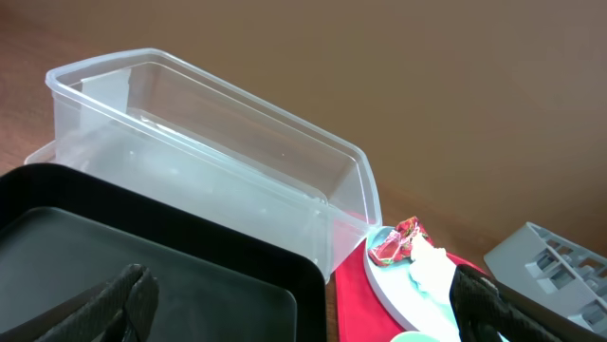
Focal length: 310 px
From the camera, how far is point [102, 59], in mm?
299
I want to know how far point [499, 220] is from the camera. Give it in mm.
703
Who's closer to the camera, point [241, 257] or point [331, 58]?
point [241, 257]
